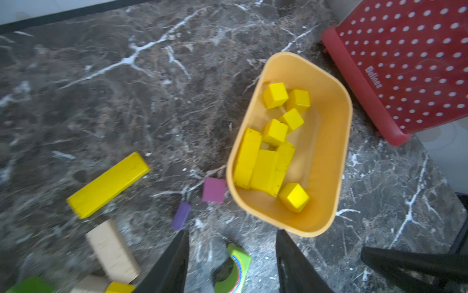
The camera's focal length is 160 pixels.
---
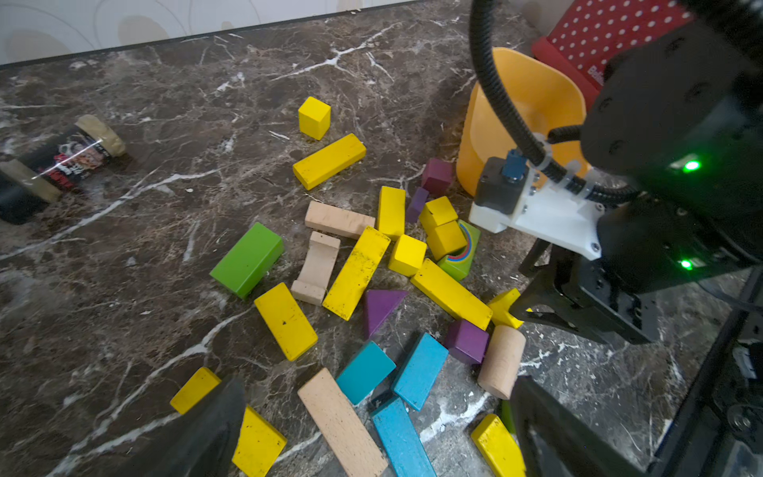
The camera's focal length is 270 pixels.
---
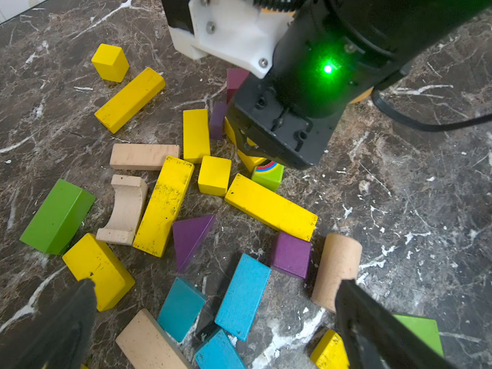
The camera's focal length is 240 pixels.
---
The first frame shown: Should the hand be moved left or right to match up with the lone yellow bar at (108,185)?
left
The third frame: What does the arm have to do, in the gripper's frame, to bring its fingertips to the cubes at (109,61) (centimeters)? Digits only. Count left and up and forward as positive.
13.2, 5.0, 25.5
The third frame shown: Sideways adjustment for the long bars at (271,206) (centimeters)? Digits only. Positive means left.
-5.6
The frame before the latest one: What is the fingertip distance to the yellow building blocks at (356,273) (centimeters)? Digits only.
17.5
